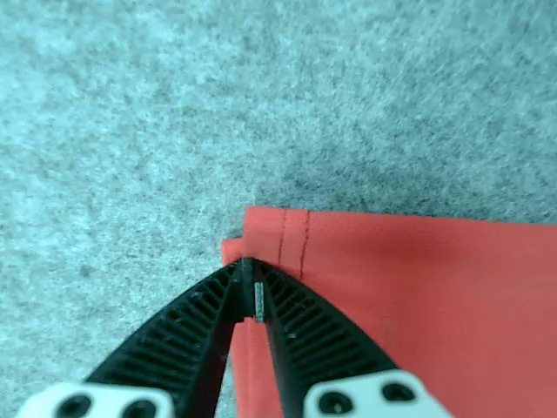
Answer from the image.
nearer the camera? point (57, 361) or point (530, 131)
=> point (530, 131)
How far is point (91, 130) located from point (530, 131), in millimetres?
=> around 120 mm
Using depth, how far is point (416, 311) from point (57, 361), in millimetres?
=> around 120 mm
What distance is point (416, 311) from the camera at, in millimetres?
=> around 123 mm
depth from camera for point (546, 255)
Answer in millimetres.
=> around 115 mm
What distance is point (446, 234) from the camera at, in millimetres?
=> around 113 mm
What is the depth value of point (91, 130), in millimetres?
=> around 108 mm
